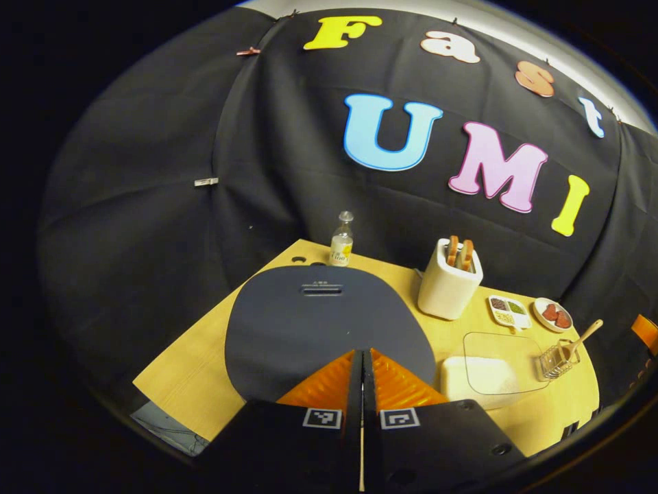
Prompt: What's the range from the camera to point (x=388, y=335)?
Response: 21.5 centimetres

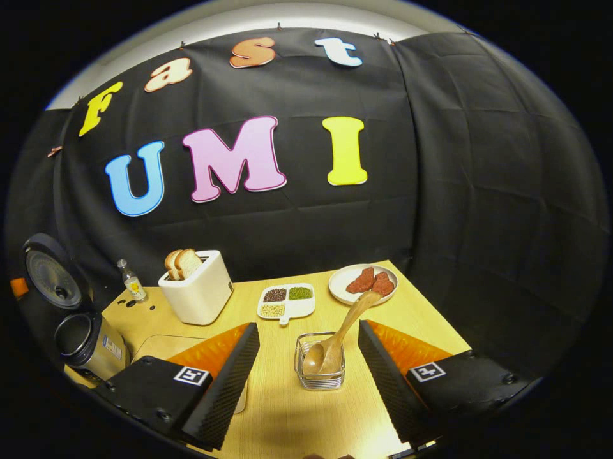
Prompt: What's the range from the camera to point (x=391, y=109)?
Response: 74.0 centimetres

